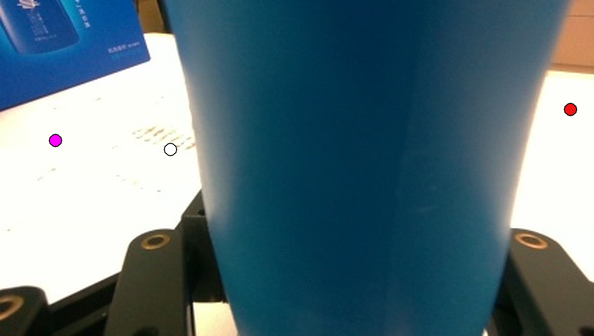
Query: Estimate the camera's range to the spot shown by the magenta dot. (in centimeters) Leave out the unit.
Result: 26
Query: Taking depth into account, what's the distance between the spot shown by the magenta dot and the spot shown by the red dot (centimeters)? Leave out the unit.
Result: 44
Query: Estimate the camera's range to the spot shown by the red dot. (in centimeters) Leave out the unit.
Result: 26
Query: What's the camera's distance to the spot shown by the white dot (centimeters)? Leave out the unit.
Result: 24
